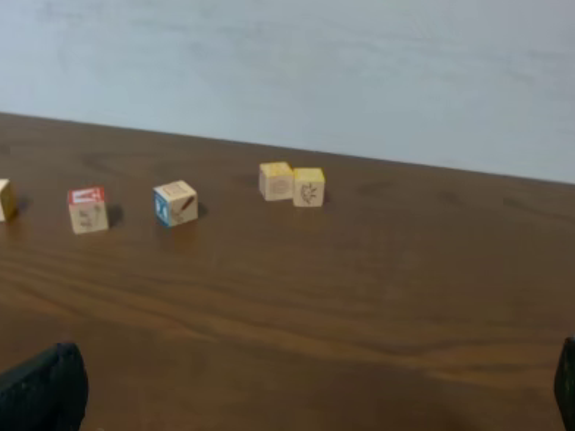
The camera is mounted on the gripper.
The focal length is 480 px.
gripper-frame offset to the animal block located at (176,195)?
left: 124 mm / down: 99 mm / forward: 323 mm
